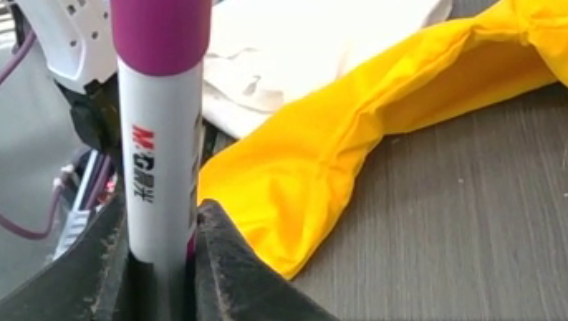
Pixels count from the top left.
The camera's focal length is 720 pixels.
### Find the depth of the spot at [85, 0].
0.525 m

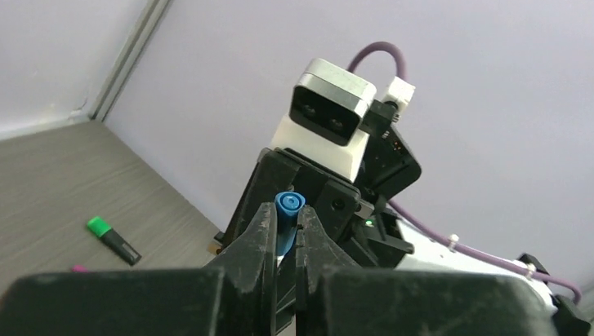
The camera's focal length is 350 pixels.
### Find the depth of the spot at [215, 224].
0.813 m

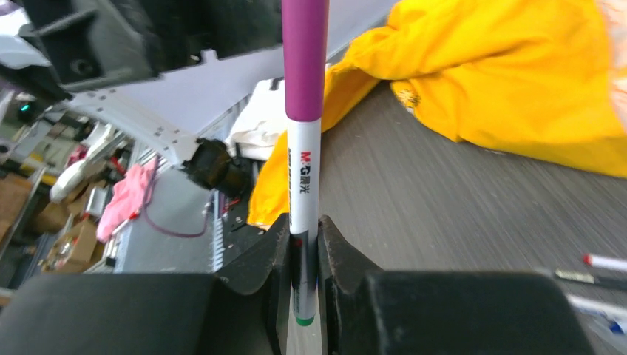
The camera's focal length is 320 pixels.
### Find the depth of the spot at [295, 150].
0.098 m

